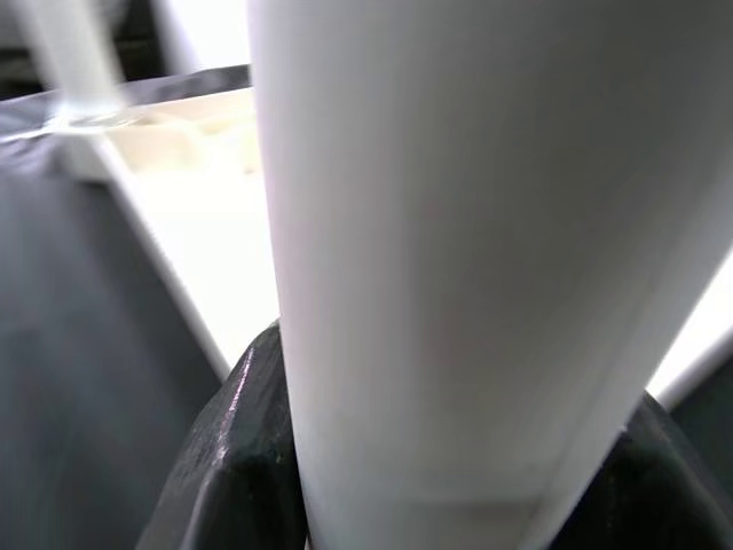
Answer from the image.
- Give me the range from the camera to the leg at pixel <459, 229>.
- 4.2 cm, roughly.
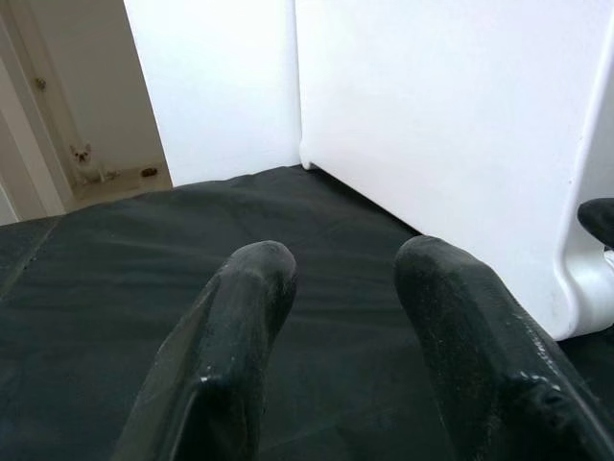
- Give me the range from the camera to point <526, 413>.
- 5.6 cm, roughly.
